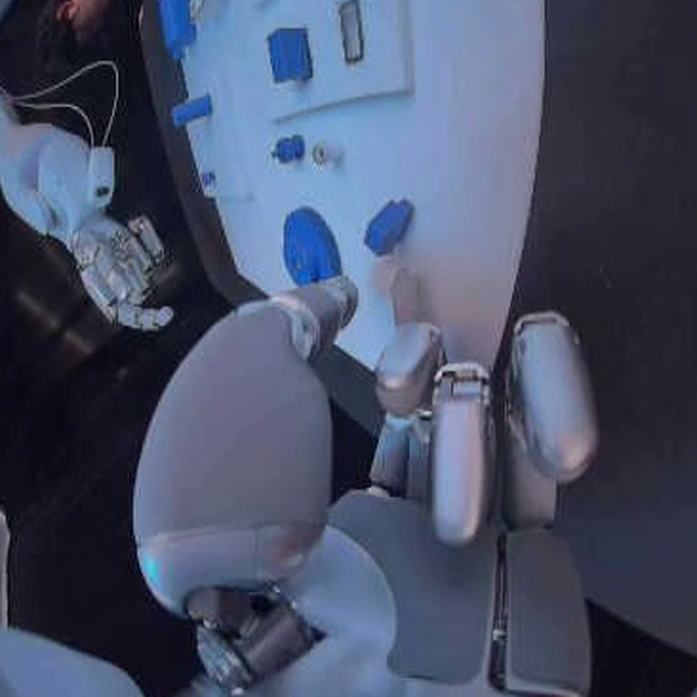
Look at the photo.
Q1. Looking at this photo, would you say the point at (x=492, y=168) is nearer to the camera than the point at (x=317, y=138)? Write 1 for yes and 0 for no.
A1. 1

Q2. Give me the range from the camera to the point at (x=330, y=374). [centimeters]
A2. Roughly 32.1 centimeters.

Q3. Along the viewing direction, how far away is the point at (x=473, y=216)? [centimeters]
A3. 9.7 centimeters from the camera.

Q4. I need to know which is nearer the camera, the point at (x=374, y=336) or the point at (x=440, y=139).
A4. Should be the point at (x=440, y=139).

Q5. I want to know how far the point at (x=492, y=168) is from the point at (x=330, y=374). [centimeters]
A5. It's about 26.6 centimeters.

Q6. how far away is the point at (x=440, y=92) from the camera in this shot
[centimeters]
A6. Approximately 7.8 centimeters.

